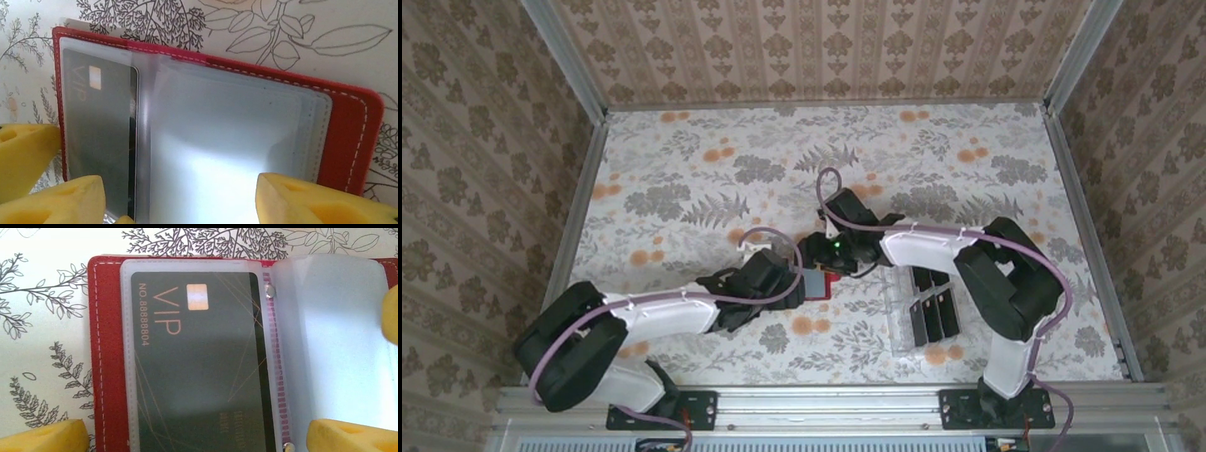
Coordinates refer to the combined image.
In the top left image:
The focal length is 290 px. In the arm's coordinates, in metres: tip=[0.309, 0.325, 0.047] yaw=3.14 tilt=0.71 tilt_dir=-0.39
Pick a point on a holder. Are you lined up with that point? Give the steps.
Holder: at (351, 129)
Going straight down, the gripper lands at: (218, 159)
Gap right in the image ~ 0.042 m
Gap up in the image ~ 0.019 m
Image right, in the arm's axes = (cos(yaw), sin(yaw)) = (cos(3.14), sin(3.14)) = (-1.000, 0.002)
Image up, in the arm's axes = (-sin(yaw), cos(yaw)) = (-0.002, -1.000)
Move = gap right * image right + gap up * image up = 0.042 * (-1.000, 0.002) + 0.019 * (-0.002, -1.000) = (-0.042, -0.019) m
Target = tip + move = (0.309, 0.325) + (-0.042, -0.019) = (0.267, 0.306) m
Distance to move = sqrt((-0.042)**2 + (-0.019)**2) = 0.046 m
Lined up (within 0.02 m)? 0.046 >= 0.02, so no
